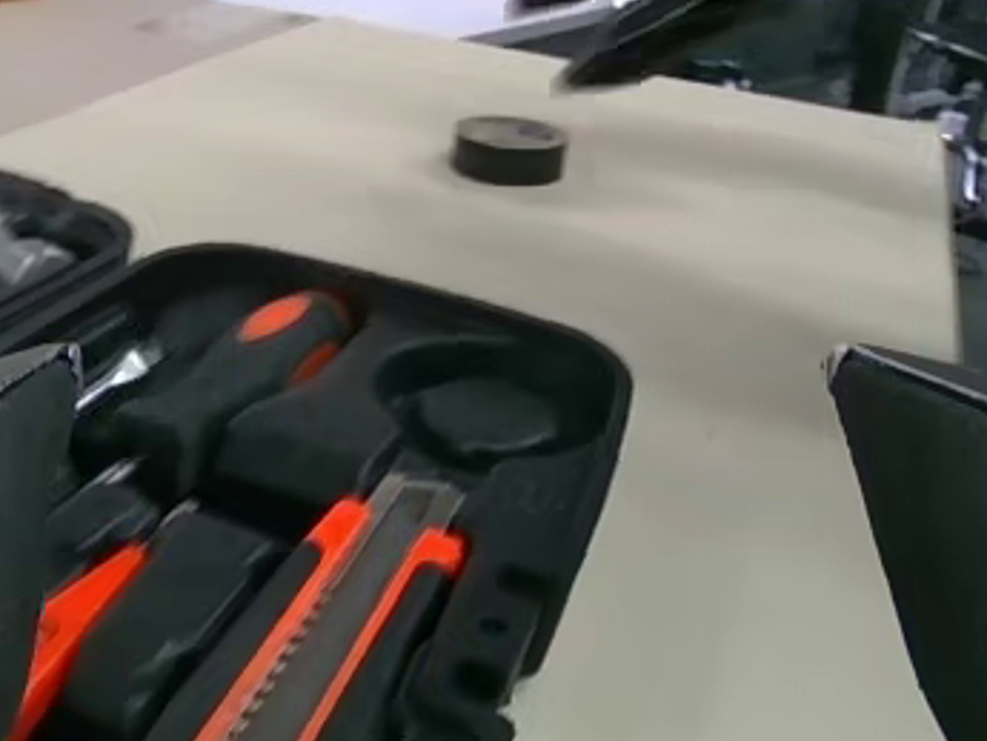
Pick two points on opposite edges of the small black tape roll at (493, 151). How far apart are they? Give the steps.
Physical span: about 4.7 cm
Endpoints: (453, 151), (565, 151)
Span in the image = 565 - 453 = 112 px
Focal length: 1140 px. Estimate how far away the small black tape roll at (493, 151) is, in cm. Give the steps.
Depth = focal length * physical span / span in the image = 1140 * 4.7 / 112 = 47.8 cm
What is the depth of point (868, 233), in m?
0.455
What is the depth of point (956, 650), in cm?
8.1
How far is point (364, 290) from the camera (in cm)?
30.9
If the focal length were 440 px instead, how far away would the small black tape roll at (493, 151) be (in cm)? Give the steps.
Depth = focal length * physical span / span in the image = 440 * 4.7 / 112 = 18.5 cm
